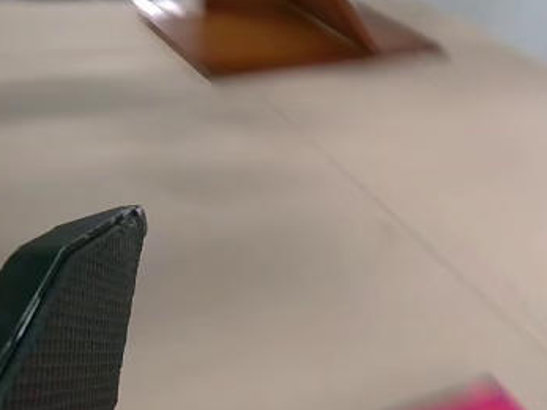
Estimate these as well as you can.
depth to the point at (32, 346) (inches): 2.6
deeper of the point at (256, 125) and the point at (446, 242): point at (256, 125)
the point at (398, 190) camera distance (inches): 16.3
3D dist the point at (473, 260) to the point at (480, 325) (inches): 2.2
the point at (363, 186) distance to camera (inches): 16.2
the point at (473, 260) camera distance (inches): 14.1
distance camera to the point at (480, 325) (inches): 12.3
